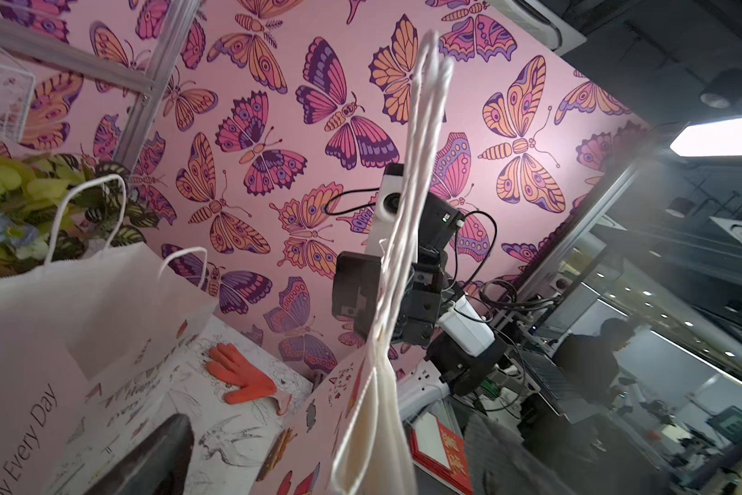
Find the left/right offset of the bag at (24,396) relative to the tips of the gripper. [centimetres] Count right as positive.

-28.1

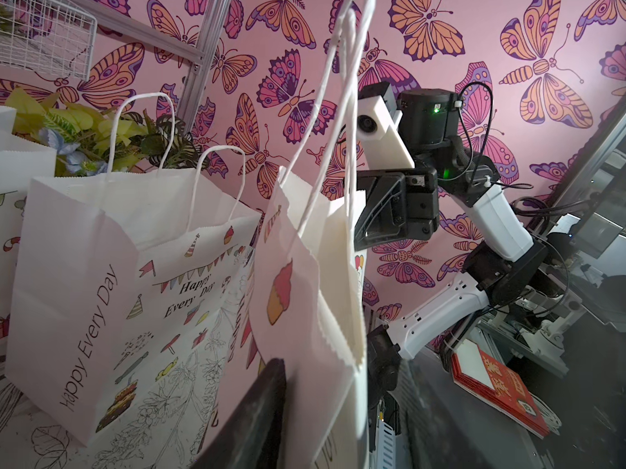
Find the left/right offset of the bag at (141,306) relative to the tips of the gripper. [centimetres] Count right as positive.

-21.2

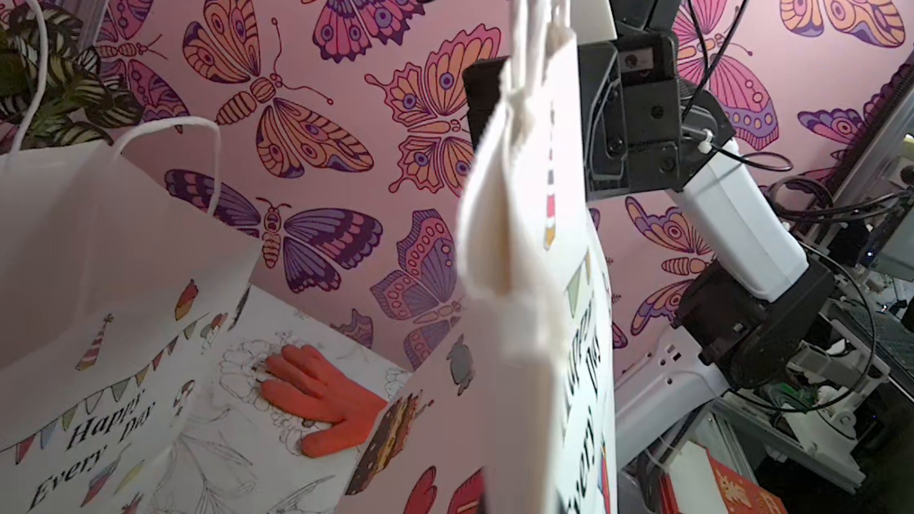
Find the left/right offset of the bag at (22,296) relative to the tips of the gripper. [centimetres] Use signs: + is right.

-34.5

